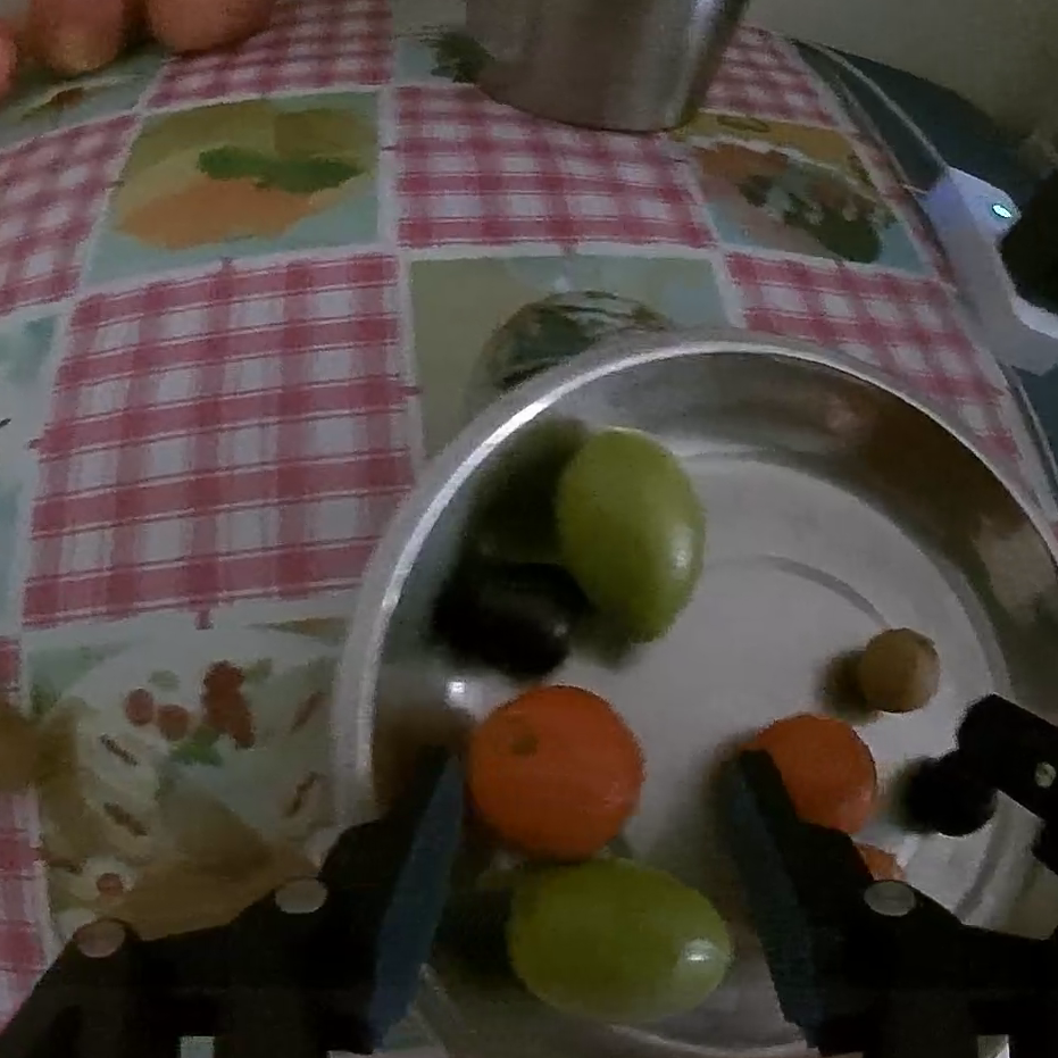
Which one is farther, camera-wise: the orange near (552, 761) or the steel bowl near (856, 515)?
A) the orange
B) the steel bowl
B) the steel bowl

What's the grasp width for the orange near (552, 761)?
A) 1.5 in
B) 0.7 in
A) 1.5 in

